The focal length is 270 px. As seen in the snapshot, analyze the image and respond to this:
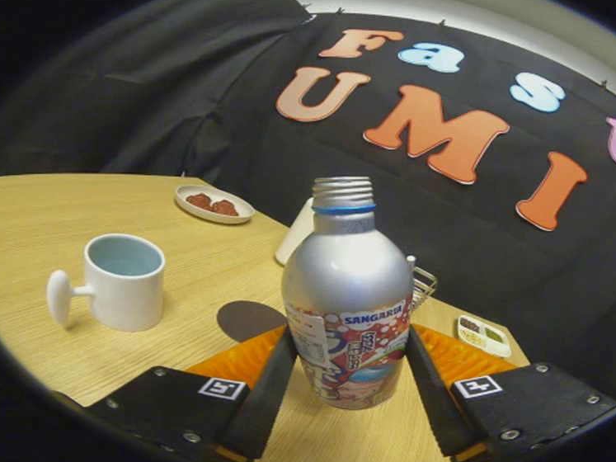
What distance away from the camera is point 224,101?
2.963 ft

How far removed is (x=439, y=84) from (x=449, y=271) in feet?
2.214

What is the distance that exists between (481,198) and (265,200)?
70.0 cm

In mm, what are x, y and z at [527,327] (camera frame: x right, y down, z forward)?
(718, 373, 622)

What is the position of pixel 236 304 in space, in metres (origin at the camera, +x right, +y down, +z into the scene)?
(-0.099, 0.112, 0.342)

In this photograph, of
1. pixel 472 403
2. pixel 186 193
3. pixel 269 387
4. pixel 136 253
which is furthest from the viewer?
pixel 186 193

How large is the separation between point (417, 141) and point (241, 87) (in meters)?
0.694

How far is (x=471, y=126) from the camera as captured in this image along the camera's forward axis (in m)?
0.633

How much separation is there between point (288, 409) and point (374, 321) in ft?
0.593

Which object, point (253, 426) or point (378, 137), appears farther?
point (378, 137)

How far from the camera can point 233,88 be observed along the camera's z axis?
887mm

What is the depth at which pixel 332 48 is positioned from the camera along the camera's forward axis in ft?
2.466

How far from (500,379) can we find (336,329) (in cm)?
7.0

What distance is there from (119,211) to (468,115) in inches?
35.98

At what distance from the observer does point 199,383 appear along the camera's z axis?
0.075 m

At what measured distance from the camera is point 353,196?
0.356 ft

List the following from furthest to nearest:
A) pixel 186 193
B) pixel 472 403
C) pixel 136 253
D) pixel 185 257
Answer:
pixel 186 193 > pixel 185 257 > pixel 136 253 > pixel 472 403

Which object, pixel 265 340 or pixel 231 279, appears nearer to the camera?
pixel 265 340

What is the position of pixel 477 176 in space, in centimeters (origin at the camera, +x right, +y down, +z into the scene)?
(48.1, -18.6, 64.9)

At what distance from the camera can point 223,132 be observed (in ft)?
3.075

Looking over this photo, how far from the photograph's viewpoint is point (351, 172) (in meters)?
0.796

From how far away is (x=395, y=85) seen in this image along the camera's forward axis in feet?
2.292

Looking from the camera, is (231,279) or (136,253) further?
(231,279)
